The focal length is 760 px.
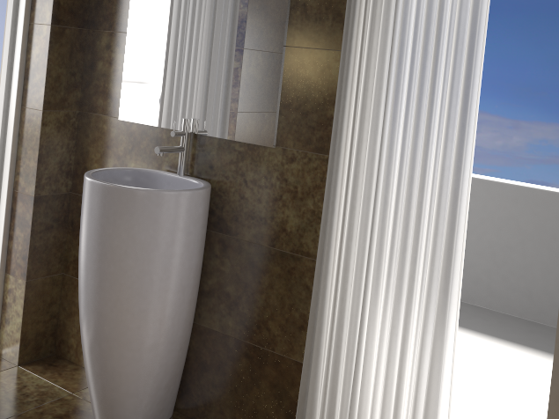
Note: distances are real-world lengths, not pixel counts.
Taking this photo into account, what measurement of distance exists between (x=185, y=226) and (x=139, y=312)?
0.32m

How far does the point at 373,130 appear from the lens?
245cm

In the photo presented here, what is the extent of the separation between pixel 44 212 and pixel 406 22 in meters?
1.73

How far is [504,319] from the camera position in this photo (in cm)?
486

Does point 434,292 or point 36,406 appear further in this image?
point 36,406

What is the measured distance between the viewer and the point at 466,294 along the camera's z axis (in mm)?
5114

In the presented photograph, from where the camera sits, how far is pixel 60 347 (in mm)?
3413

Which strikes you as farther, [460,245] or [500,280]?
[500,280]

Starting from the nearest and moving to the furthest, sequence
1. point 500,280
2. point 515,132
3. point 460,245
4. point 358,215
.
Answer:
point 460,245 → point 358,215 → point 500,280 → point 515,132

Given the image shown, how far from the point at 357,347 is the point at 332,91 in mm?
826

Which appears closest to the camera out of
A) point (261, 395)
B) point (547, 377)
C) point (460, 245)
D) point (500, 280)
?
point (460, 245)

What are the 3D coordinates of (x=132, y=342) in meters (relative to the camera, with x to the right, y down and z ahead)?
(-0.50, 0.44, 2.67)

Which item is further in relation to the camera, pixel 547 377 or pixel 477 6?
pixel 547 377

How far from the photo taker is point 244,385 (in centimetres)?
289

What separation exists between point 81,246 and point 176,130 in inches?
23.0

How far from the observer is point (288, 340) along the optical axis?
9.07ft

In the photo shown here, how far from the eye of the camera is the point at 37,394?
3.05m

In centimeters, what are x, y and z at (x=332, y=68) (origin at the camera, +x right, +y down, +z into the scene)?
(18, -48, 255)

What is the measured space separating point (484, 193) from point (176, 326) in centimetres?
282

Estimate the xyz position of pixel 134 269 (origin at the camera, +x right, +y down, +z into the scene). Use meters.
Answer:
(-0.49, 0.20, 2.59)

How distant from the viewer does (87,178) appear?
2635mm

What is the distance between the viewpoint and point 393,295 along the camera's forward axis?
8.14 ft

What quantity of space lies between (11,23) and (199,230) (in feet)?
4.09
